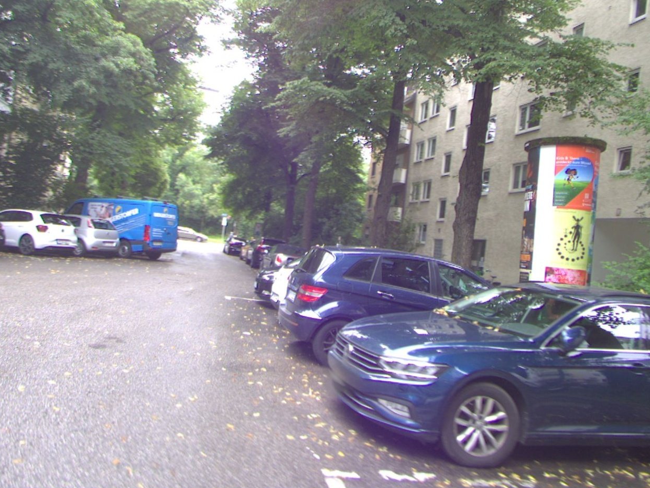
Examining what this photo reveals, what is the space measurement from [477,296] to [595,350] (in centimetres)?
149

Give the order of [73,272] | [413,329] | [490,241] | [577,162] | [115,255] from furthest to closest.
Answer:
1. [490,241]
2. [115,255]
3. [73,272]
4. [577,162]
5. [413,329]

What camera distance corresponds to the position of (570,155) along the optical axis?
34.4ft

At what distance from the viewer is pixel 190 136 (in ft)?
130

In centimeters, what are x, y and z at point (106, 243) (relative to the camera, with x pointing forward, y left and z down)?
(1838, 798, -2)

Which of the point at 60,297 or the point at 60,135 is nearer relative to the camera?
the point at 60,297

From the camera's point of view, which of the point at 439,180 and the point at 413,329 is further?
the point at 439,180

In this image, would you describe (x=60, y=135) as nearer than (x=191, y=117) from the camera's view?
Yes

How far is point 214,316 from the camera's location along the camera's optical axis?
913cm

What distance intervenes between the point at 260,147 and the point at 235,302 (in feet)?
82.3

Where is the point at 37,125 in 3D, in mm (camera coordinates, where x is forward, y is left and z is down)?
(19248, 11095, -4390)

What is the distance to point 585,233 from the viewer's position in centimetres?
1053

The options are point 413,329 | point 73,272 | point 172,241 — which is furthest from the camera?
point 172,241

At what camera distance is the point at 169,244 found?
2063 cm

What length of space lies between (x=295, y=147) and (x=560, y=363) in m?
32.7

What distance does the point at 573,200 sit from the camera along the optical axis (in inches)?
411

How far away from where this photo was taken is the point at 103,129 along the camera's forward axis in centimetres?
2423

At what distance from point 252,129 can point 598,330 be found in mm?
31466

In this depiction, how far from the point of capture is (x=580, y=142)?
34.0ft

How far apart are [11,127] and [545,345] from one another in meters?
19.8

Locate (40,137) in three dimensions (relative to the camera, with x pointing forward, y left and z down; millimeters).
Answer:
(20035, 11438, -4107)

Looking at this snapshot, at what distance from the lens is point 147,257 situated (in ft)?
71.8

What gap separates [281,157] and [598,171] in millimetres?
25999
